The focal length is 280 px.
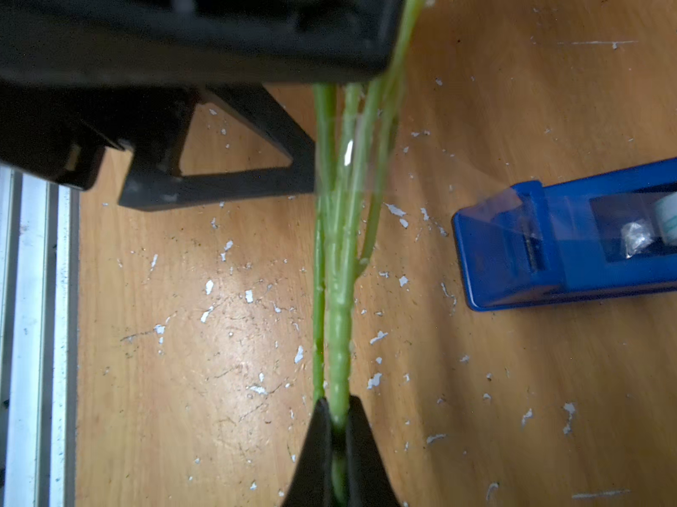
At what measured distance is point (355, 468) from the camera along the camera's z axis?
6.7 centimetres

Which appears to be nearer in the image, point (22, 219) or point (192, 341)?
point (192, 341)

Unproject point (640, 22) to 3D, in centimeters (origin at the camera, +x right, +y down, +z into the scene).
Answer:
(22.6, -16.2, 21.8)

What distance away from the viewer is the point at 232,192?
107mm

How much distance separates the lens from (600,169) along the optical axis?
197 millimetres

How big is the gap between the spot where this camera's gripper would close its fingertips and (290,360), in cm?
9.4

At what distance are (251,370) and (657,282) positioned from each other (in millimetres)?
213

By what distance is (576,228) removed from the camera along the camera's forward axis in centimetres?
13.2

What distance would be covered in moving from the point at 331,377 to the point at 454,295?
130 mm

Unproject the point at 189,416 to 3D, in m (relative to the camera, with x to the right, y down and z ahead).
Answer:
(-0.096, 0.097, 0.180)

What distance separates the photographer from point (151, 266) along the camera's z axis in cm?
20.2

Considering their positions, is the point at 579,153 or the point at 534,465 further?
the point at 579,153

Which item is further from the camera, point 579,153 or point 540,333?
point 579,153

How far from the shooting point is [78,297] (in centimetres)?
20.1

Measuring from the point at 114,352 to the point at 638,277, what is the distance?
29.8 cm

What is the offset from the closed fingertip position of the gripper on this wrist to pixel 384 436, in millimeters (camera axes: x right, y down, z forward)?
(30, 52, 76)

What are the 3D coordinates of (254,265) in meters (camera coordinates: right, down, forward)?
(-0.059, 0.008, 0.197)

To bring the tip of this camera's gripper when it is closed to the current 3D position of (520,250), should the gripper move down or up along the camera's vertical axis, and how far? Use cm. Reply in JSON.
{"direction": "up", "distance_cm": 5.1}

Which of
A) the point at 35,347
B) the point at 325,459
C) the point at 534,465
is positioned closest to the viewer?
the point at 325,459

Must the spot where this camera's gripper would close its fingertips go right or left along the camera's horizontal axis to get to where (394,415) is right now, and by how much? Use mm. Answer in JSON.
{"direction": "right", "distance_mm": 36}

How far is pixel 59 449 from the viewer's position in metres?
0.183

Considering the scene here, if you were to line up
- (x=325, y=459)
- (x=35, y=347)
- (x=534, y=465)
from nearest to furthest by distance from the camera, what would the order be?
(x=325, y=459), (x=534, y=465), (x=35, y=347)

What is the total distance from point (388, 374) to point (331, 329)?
11.1cm

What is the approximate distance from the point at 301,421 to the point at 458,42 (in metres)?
0.281

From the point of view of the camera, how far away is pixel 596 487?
163 mm

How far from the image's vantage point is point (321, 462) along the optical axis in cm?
6.8

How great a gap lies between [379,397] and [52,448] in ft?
0.716
